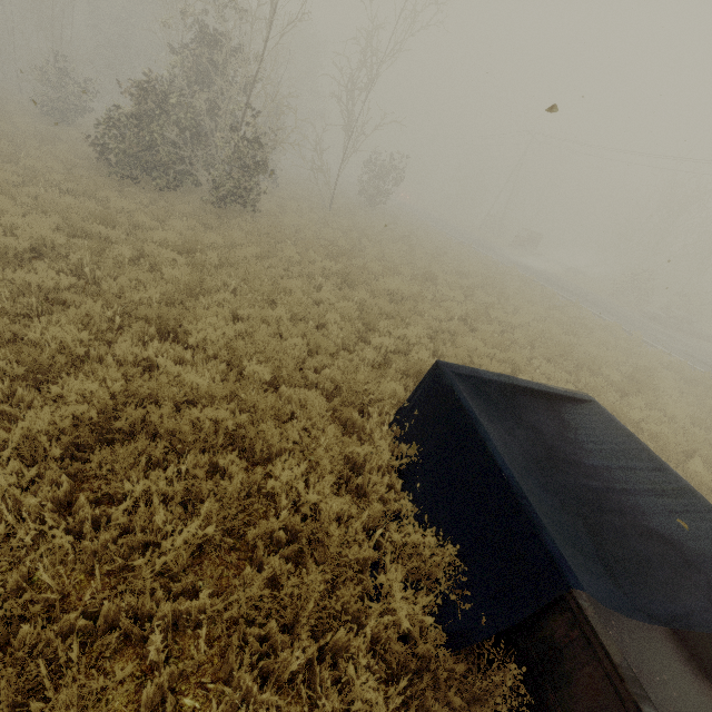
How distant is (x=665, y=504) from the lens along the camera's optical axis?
4.18 m

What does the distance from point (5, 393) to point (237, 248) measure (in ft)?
23.3

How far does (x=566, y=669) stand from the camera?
2.52 metres

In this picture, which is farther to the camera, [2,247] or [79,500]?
[2,247]

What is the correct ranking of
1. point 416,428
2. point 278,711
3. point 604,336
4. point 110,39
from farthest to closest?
point 110,39 > point 604,336 > point 416,428 > point 278,711

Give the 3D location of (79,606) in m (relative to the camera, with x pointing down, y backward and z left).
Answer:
(2.01, -2.85, 2.21)

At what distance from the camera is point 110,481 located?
3.51 meters

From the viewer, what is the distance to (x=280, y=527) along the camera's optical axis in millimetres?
3824

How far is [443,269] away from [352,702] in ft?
54.6

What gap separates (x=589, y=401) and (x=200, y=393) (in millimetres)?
5917

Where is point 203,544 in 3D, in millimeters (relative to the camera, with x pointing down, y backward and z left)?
(1671, -3154, 1355)

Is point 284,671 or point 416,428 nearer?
point 284,671

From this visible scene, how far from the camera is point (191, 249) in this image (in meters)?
9.55

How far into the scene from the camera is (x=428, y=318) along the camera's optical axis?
10406mm

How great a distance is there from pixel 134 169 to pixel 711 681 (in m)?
19.6

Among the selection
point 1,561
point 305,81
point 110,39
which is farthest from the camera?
point 305,81

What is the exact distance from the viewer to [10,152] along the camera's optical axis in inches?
437

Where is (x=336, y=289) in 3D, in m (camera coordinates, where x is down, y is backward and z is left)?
(-1.87, -10.05, 0.55)

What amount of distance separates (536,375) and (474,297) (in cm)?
570

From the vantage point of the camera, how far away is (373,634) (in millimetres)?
3053

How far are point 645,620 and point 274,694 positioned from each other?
308 centimetres

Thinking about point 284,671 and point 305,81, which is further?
point 305,81

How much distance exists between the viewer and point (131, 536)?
122 inches
